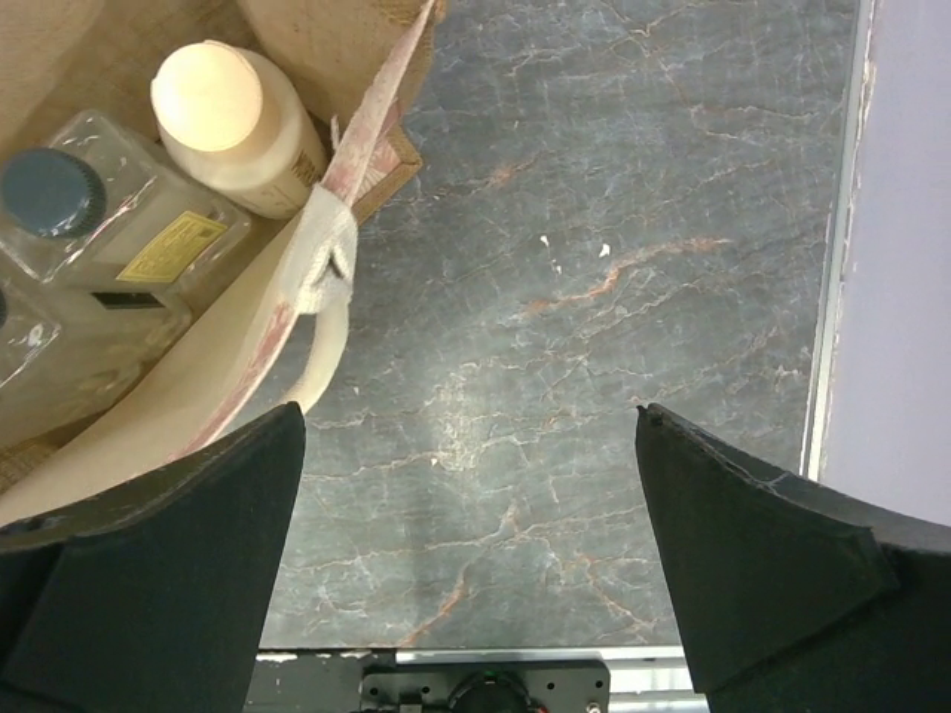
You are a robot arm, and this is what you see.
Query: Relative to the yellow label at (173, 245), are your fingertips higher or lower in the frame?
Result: Lower.
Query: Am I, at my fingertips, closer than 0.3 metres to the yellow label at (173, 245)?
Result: Yep.
